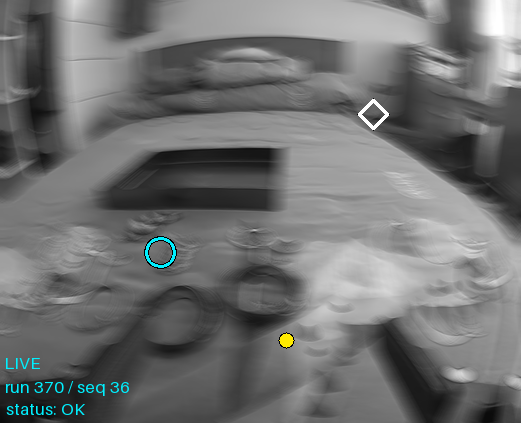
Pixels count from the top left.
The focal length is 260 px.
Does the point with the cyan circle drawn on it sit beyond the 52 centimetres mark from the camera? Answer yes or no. No.
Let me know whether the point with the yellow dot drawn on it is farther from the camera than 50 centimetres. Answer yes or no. No.
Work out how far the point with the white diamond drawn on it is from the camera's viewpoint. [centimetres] 188 centimetres.
